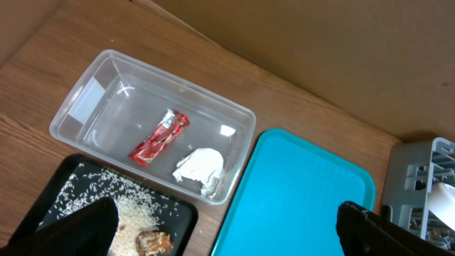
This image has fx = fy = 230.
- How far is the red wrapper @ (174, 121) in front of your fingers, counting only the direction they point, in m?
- approx. 0.36 m
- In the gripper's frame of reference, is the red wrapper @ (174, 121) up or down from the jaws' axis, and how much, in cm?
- 13 cm down
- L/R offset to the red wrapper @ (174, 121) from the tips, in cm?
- 11 cm to the left
